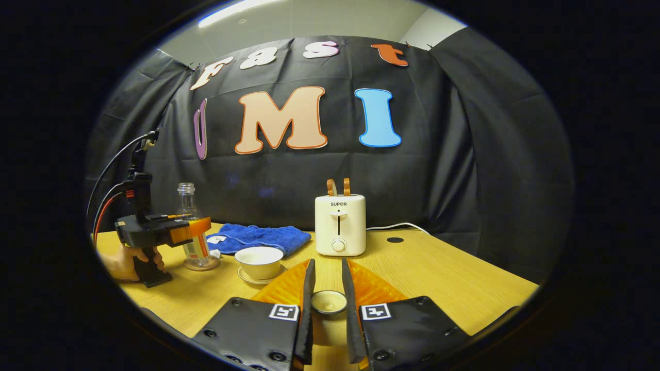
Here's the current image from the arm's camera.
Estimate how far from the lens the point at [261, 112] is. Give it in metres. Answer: roughly 0.565 m
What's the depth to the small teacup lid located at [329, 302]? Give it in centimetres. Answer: roughly 9.1 cm
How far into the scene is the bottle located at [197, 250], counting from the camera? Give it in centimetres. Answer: roughly 23.5 cm
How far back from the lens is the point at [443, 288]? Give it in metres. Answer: roughly 0.184 m
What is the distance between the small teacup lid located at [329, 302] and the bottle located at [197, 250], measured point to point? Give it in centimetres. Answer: roughly 31.7 cm
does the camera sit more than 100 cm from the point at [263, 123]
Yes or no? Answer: no
